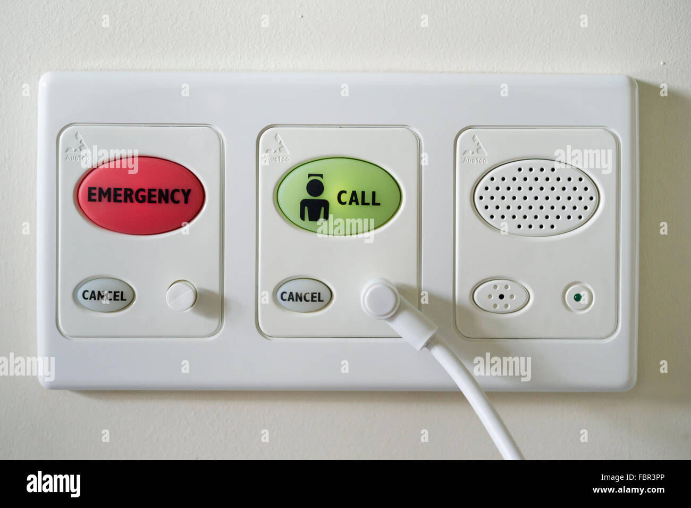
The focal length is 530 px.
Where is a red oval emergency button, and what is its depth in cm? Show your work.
Pixel: (140, 195)
Edge pixels: (76, 195), (202, 196)
Size in pixels = √((202 − 76)² + (196 − 195)²) = 126 px
Real size ≈ 4.6 cm
Distance from the camera = focal length × real size / size in pixels = 530 × 4.6 / 126 = 19.3 cm
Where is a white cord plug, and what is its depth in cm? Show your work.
Pixel: (425, 336)
Edge pixels: (370, 281), (522, 459)
Size in pixels = √((522 − 370)² + (459 − 281)²) = 234 px
Real size ≈ 8.1 cm
Distance from the camera = focal length × real size / size in pixels = 530 × 8.1 / 234 = 18.3 cm
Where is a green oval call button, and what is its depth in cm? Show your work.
Pixel: (338, 196)
Edge pixels: (276, 196), (399, 197)
Size in pixels = √((399 − 276)² + (197 − 196)²) = 123 px
Real size ≈ 4.5 cm
Distance from the camera = focal length × real size / size in pixels = 530 × 4.5 / 123 = 19.4 cm
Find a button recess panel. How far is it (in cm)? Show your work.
Pixel: (140, 230)
Edge pixels: (140, 126), (140, 336)
Size in pixels = 336 − 126 = 210 px
Real size ≈ 7.7 cm
Distance from the camera = focal length × real size / size in pixels = 530 × 7.7 / 210 = 19.4 cm
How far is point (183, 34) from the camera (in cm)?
20.5
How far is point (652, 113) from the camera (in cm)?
20.4
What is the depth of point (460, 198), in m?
0.20
